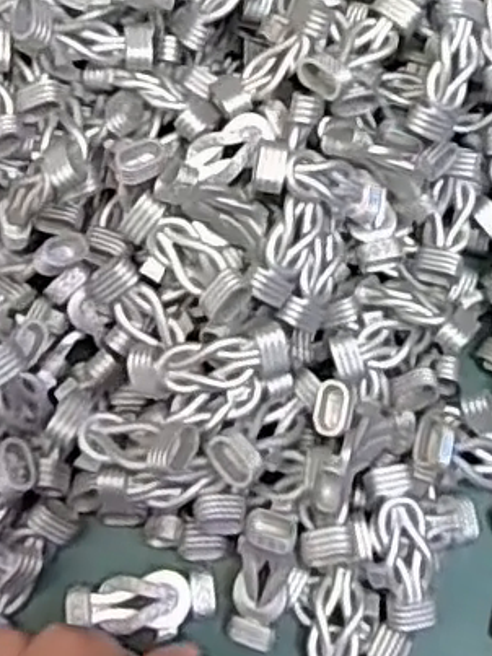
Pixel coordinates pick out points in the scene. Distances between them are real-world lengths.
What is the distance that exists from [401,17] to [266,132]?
0.180 feet

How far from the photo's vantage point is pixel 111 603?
0.969 ft

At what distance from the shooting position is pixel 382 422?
0.287 meters

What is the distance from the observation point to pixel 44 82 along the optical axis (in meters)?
0.291

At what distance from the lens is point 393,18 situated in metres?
0.282

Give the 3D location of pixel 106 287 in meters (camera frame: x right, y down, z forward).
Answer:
(-0.042, -0.013, 0.287)

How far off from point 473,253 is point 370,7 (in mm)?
92

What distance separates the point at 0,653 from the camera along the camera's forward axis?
0.261 metres

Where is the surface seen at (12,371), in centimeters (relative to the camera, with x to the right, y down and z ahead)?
(-6.7, 1.2, 28.1)

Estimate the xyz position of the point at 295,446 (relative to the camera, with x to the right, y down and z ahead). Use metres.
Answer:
(0.015, 0.034, 0.289)

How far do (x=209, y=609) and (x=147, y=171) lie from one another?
0.131 m

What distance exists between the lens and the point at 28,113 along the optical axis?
0.959 feet

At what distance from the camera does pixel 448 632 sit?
0.306m

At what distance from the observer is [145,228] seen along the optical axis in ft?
0.917

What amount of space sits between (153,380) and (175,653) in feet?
0.249

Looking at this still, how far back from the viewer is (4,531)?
297 mm
